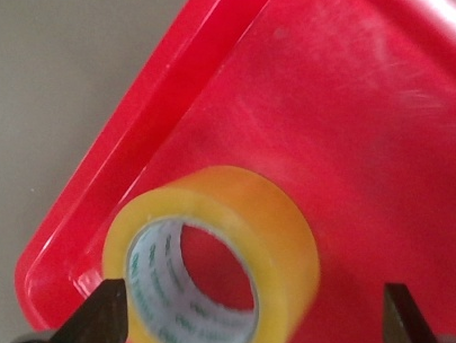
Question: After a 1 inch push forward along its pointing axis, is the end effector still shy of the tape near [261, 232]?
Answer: Yes.

